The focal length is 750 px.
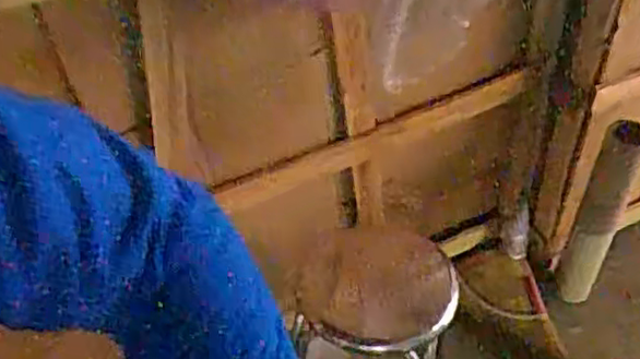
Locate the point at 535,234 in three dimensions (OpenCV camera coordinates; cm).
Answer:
(47.6, 12.0, 164.7)

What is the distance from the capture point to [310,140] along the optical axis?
4.466 feet

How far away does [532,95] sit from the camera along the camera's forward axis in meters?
1.447

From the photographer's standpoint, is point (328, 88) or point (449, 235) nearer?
point (328, 88)

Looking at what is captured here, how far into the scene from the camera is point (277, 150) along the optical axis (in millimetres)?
1418

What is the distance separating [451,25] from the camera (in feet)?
4.190

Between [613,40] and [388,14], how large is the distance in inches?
21.34

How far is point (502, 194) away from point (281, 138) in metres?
0.517

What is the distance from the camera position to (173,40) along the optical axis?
4.365ft

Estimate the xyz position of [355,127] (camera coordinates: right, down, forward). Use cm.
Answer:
(6.6, -9.7, 139.5)

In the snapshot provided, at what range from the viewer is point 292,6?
1.145 m

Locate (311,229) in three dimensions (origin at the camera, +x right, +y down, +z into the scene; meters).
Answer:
(-0.016, 0.098, 1.476)

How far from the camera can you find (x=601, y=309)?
1.766 metres

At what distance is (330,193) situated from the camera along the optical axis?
1.425 metres

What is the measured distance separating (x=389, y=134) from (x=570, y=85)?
1.227ft

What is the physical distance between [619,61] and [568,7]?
0.171 meters

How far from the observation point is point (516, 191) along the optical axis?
159.1 centimetres

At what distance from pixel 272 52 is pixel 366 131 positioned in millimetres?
251

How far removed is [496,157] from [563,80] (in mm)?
205

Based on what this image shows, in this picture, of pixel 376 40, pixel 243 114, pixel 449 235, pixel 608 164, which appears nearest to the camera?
pixel 376 40

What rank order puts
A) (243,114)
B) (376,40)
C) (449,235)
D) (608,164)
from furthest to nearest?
(449,235) → (608,164) → (243,114) → (376,40)

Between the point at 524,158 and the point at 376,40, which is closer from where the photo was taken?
the point at 376,40
